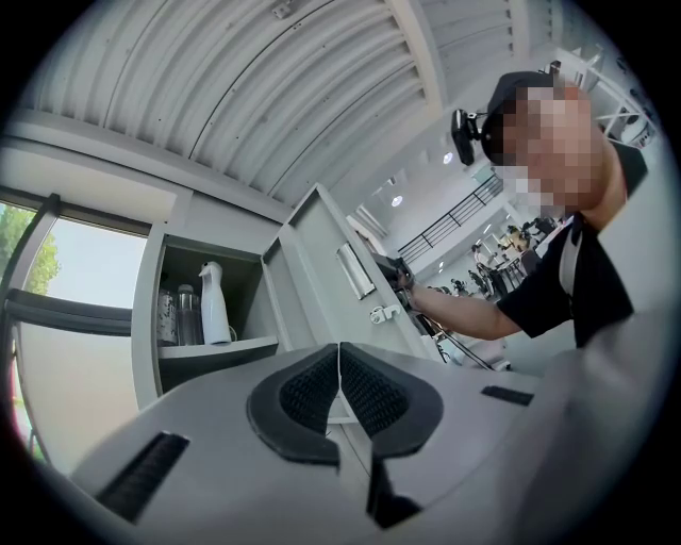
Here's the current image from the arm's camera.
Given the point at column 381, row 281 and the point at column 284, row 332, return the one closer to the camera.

the point at column 381, row 281

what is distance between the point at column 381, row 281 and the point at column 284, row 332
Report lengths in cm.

approximately 24.4 centimetres

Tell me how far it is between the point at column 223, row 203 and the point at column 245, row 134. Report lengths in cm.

approximately 54.2 centimetres

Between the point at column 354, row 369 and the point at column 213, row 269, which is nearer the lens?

the point at column 354, row 369

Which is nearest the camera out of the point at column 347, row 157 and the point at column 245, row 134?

the point at column 245, row 134

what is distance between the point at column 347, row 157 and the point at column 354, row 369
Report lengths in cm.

approximately 173.6 centimetres

